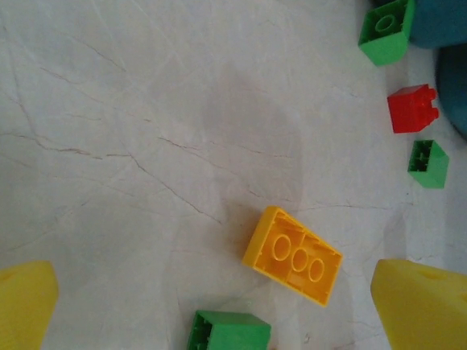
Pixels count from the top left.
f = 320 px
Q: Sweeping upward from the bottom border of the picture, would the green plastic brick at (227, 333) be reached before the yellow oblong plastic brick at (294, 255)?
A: yes
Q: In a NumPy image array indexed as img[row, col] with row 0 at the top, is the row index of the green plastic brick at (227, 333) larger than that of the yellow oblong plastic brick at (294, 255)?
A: yes
